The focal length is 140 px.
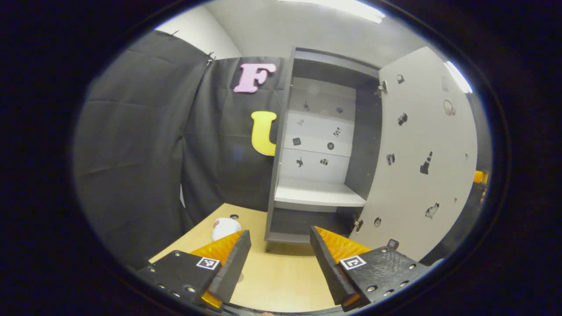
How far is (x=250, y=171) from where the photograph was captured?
35.28 inches

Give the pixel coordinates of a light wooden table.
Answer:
[281, 281]

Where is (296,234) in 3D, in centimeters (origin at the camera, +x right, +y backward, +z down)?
(6.8, -51.8, 35.8)

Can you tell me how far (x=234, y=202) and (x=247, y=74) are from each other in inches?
43.90

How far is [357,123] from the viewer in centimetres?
64.3

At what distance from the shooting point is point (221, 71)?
0.853 meters

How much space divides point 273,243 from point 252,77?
1236 mm

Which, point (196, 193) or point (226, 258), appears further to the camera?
point (196, 193)

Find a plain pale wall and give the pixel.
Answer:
[264,26]

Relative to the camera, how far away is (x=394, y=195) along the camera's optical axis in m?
0.303

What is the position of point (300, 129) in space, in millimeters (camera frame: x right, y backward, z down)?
(104, -707, -182)

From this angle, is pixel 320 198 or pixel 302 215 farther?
pixel 302 215

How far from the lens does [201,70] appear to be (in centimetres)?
80.6

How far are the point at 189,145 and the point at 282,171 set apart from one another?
2.371 feet

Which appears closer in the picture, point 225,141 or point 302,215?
point 302,215

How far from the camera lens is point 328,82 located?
659 millimetres

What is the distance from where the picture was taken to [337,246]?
0.089 metres

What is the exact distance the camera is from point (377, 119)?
44.5 centimetres

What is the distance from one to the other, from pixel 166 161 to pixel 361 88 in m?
1.301
